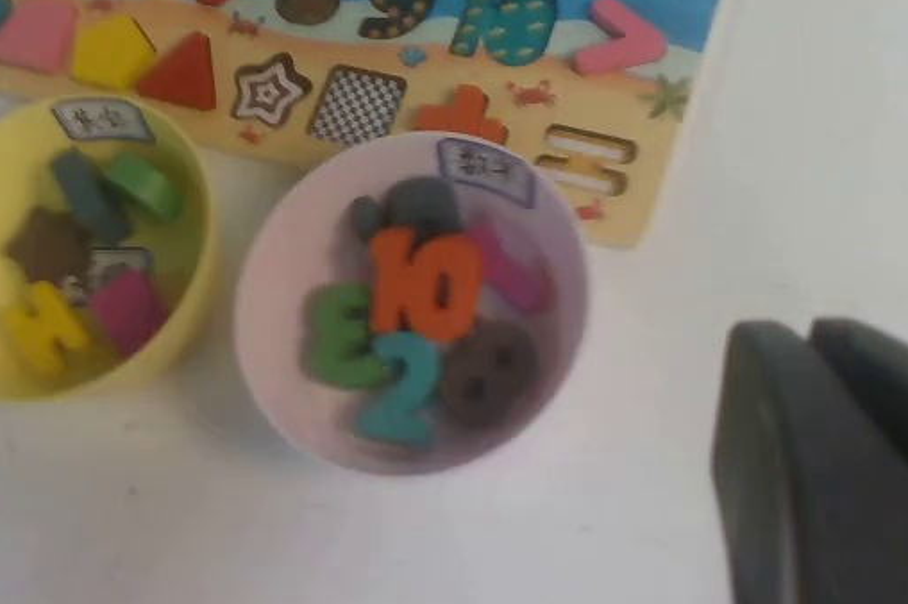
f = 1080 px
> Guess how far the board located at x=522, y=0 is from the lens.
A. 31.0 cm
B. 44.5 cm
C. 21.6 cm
B
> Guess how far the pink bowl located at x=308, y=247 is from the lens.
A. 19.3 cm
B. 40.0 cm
B
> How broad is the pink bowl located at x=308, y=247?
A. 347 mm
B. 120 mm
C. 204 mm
B
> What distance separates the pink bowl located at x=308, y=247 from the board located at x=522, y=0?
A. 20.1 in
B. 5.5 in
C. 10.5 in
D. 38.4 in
B
